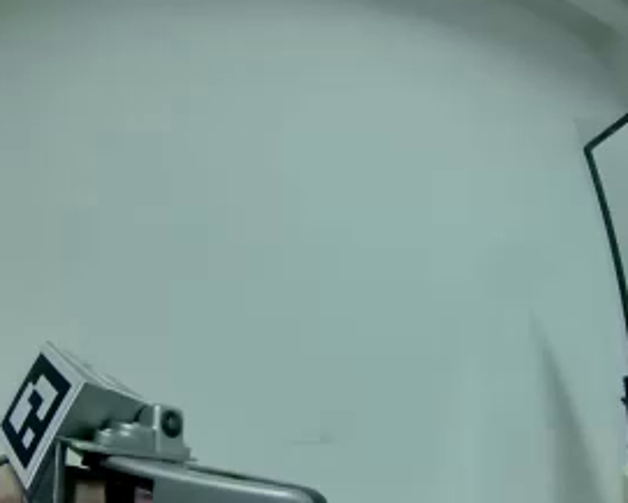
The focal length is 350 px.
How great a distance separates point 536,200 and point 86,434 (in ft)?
4.96

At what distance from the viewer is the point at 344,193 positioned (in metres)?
1.12

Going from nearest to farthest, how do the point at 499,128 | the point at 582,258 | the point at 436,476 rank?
the point at 436,476, the point at 582,258, the point at 499,128

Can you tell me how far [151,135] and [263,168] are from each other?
0.37 meters

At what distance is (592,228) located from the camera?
4.129 feet

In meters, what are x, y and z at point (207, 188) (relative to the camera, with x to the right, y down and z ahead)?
(-0.310, -0.187, 1.067)

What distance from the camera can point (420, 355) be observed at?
3.044ft

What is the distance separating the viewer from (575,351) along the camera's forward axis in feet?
3.29

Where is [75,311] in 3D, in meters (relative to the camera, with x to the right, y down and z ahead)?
(-0.640, 0.125, 0.880)

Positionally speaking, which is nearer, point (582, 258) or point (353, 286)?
point (353, 286)

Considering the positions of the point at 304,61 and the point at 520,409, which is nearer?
the point at 520,409

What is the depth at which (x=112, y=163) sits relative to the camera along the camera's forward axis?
107.1cm

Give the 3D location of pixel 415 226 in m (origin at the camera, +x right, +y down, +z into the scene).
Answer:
(0.319, -0.089, 1.104)

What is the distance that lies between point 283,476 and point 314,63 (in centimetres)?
140.0

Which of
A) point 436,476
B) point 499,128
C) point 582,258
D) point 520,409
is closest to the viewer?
point 436,476

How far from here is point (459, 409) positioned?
2.860 feet

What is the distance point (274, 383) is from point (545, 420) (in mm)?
883

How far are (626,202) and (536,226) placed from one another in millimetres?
620

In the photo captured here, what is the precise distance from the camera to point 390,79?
4.535 ft

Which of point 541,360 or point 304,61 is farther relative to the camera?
point 304,61

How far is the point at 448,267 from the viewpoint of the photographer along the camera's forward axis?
1.06 meters

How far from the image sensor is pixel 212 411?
814 mm

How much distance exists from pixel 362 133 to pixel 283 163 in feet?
1.00
